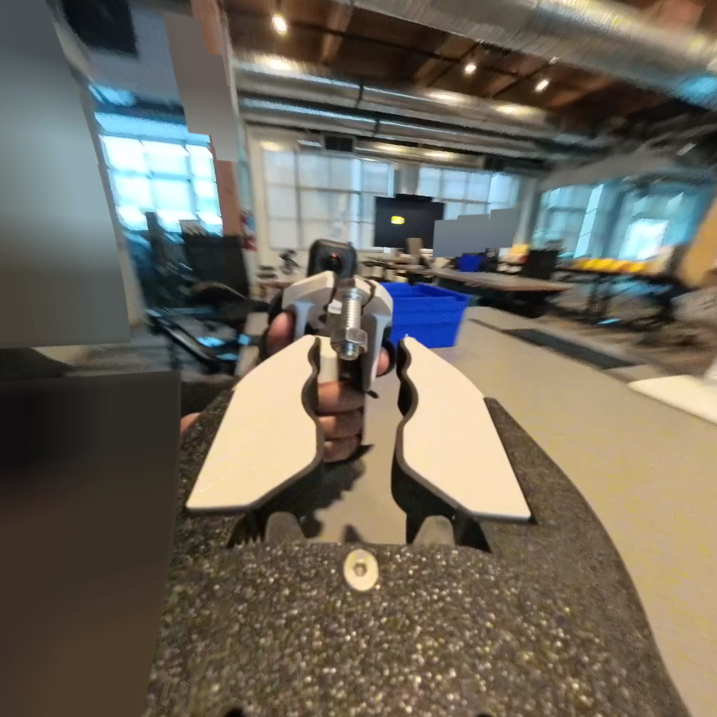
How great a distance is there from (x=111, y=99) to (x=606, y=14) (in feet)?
16.258

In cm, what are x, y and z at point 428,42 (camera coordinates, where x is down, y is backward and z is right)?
(-367.2, -349.4, 80.9)

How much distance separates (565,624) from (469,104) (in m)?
5.736

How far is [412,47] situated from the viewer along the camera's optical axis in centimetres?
357.6

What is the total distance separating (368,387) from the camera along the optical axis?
19.1 centimetres

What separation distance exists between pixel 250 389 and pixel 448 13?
347.7 cm

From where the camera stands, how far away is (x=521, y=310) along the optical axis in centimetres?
280.4

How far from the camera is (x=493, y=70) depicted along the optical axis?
3905 mm

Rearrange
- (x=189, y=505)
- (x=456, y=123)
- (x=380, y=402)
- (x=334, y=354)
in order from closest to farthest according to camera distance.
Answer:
(x=189, y=505) < (x=334, y=354) < (x=380, y=402) < (x=456, y=123)

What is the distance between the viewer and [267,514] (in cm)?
6.4

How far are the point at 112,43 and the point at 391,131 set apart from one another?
3.492 m

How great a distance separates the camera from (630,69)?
2.881 m

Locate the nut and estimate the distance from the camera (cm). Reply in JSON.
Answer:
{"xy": [349, 337], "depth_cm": 13.3}

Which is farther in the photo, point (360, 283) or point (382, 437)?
point (382, 437)

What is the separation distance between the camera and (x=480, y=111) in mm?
4313

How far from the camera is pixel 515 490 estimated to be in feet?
0.212

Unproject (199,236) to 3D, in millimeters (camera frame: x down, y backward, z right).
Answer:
(-965, -2382, -1261)

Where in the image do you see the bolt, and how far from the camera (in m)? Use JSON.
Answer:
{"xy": [348, 310], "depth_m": 0.140}

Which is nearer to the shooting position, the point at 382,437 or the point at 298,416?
the point at 298,416
